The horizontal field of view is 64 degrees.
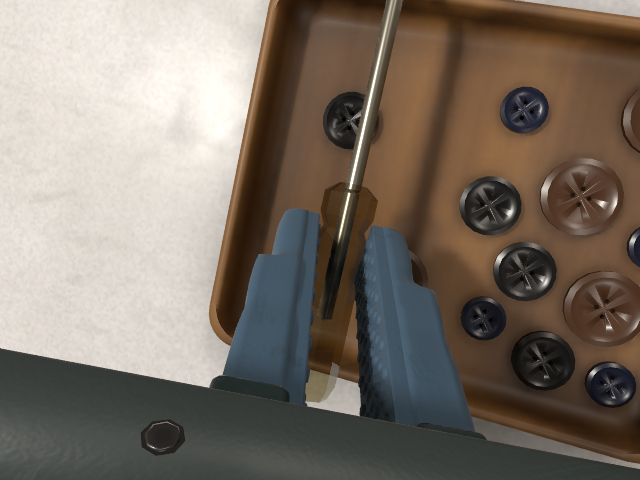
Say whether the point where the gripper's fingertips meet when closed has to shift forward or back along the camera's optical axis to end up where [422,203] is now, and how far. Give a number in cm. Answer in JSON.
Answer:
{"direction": "forward", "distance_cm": 2.7}

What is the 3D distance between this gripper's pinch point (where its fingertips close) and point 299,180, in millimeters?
45

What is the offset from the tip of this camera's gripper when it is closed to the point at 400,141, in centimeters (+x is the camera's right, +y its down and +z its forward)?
(2.3, -3.7, 2.7)

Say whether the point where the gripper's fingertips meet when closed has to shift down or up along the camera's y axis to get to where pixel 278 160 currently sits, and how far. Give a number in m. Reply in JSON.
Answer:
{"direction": "up", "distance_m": 0.032}

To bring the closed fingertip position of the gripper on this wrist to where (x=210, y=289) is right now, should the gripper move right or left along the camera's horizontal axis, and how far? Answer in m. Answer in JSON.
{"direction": "left", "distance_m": 0.049}

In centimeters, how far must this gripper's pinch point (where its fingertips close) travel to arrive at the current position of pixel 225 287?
5.1

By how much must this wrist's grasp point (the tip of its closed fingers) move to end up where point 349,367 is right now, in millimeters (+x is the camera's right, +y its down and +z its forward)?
(5, 42, 22)

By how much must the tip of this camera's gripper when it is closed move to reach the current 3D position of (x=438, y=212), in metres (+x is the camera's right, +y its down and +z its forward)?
(0.036, -0.012, 0.026)

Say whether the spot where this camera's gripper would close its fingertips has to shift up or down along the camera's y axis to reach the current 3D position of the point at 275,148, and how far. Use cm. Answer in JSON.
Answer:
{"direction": "up", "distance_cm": 3.6}

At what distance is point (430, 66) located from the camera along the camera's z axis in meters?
0.176

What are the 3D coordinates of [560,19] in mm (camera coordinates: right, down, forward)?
(72, -66, 153)

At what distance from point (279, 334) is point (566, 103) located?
0.428ft

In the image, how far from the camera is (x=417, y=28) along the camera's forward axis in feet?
0.574

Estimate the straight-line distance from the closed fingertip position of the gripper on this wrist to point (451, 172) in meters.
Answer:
0.053

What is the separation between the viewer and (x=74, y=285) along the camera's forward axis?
0.215 m

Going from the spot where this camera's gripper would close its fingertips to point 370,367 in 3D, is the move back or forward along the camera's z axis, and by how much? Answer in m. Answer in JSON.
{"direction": "back", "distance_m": 0.042}

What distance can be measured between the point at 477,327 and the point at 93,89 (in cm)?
17.5

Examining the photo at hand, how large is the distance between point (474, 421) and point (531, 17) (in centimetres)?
13.7

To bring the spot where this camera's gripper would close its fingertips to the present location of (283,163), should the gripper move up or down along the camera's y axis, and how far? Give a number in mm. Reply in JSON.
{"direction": "up", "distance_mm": 30}

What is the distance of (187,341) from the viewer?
206 mm
